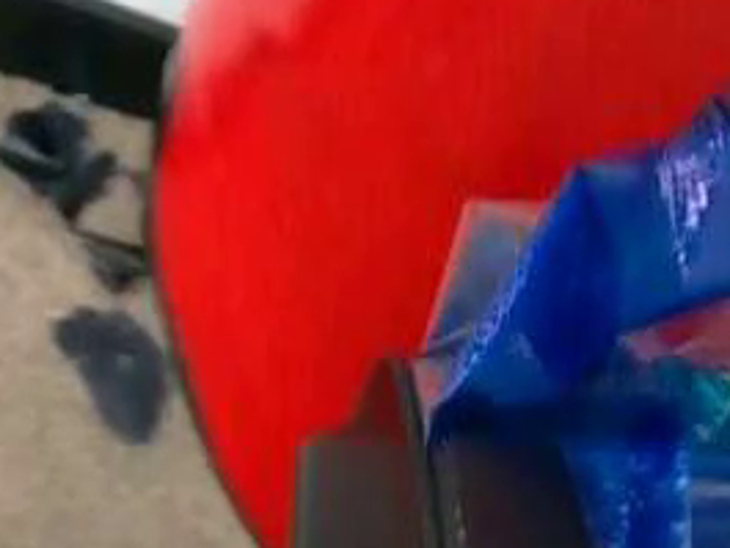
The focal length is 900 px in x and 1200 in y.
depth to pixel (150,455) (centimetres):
41.3
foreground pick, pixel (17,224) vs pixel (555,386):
pixel (555,386)
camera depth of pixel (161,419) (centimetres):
42.6
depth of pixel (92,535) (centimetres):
38.0
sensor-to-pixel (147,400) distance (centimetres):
42.7
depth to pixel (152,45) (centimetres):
48.8
